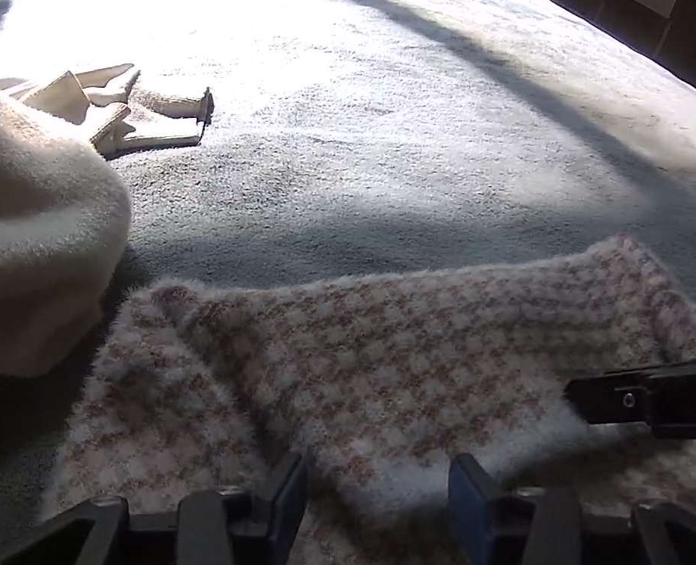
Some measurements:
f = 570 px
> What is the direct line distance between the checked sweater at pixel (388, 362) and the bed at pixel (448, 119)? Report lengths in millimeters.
Around 290 millimeters.
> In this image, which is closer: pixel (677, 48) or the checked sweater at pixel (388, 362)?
It looks like the checked sweater at pixel (388, 362) is nearer.
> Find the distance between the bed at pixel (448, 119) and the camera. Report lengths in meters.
0.436 meters, roughly.
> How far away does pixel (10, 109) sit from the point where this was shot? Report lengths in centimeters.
Depth: 27.6 centimeters.
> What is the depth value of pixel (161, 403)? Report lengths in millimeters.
187 millimeters or so.
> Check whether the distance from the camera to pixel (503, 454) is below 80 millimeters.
No.
